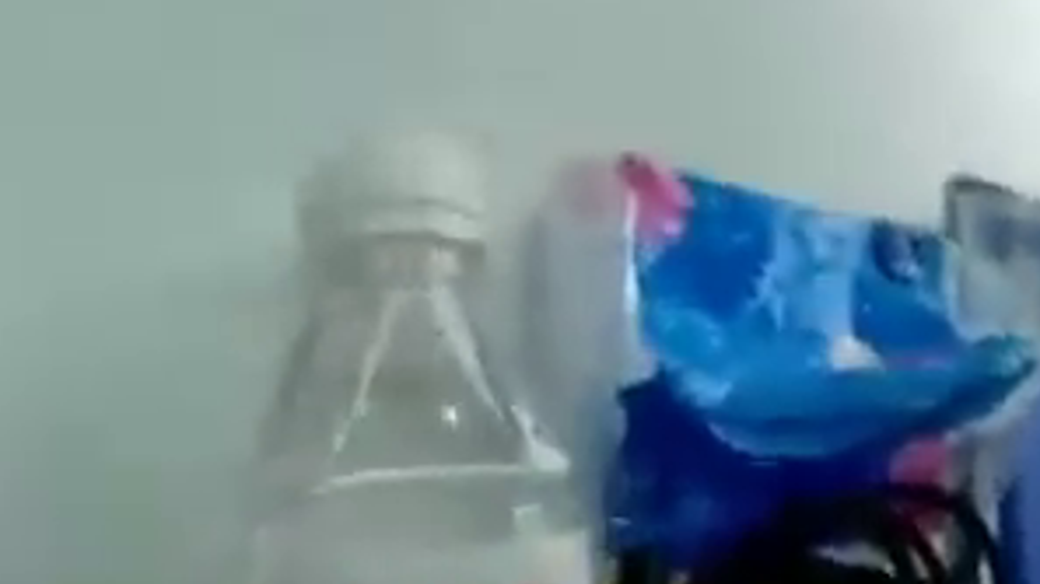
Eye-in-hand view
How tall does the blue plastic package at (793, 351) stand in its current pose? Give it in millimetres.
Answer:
42
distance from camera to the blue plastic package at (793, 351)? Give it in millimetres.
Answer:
139
